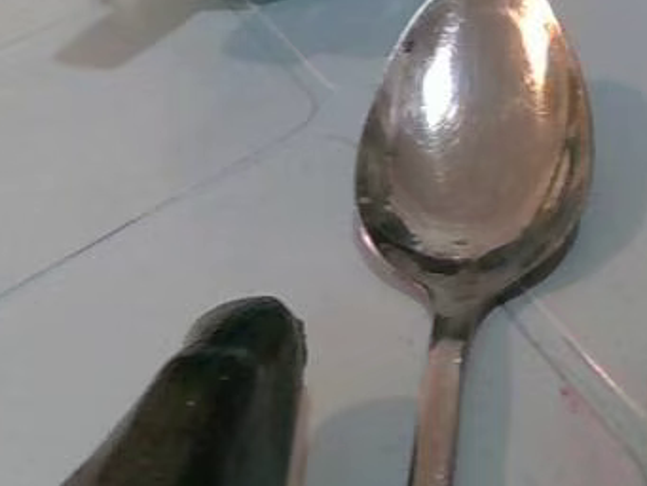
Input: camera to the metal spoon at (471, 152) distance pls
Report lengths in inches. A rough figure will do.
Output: ~5 inches.
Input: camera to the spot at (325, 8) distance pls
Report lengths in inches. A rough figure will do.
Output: ~8 inches.
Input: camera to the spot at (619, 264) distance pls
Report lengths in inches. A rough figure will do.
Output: ~5 inches.
